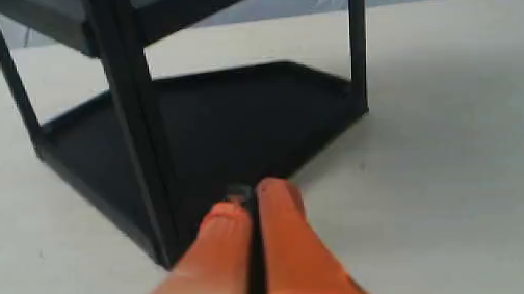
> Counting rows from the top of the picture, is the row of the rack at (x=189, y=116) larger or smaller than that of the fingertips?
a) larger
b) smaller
b)
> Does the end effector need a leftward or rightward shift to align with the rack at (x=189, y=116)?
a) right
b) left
b)
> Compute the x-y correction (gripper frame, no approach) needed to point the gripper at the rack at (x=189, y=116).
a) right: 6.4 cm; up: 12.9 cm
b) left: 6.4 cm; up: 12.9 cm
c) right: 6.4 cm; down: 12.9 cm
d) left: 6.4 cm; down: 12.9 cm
d)
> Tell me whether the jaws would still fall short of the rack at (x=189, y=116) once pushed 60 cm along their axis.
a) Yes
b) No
b)
